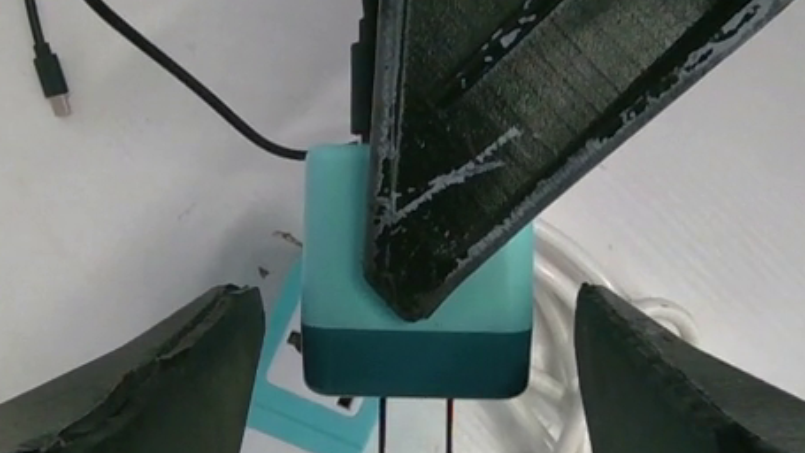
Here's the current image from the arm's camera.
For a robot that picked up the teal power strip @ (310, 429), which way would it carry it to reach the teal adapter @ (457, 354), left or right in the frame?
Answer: right
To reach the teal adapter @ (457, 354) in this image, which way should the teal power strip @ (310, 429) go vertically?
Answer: up
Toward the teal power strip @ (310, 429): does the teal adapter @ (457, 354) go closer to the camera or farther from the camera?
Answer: farther
